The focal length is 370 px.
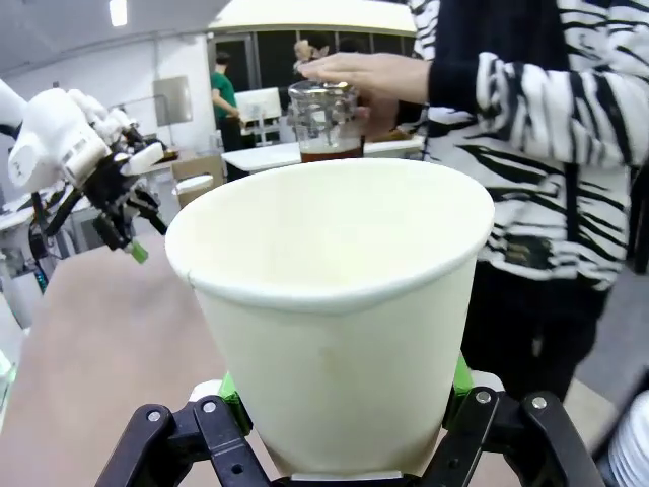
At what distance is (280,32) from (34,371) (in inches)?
246.49

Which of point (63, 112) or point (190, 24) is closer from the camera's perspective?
point (63, 112)

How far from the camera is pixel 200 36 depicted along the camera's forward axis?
4.96 meters

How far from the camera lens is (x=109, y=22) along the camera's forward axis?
3767mm

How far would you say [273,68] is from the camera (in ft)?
18.16

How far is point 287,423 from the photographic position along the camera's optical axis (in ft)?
0.27

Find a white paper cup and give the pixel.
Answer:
(335,295)

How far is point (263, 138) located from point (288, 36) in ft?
7.28

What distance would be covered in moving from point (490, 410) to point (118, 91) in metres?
6.16

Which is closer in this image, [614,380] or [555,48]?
[555,48]

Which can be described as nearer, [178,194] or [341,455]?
[341,455]

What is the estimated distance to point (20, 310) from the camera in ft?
5.90

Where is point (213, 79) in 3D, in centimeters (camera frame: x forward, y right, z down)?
(379.9, -128.0, -198.4)

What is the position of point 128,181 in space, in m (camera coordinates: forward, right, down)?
(0.523, -0.312, -0.113)

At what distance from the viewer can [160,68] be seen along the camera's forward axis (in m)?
4.87

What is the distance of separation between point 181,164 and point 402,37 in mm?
7021

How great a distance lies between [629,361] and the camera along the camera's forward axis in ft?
4.28

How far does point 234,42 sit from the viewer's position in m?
5.14
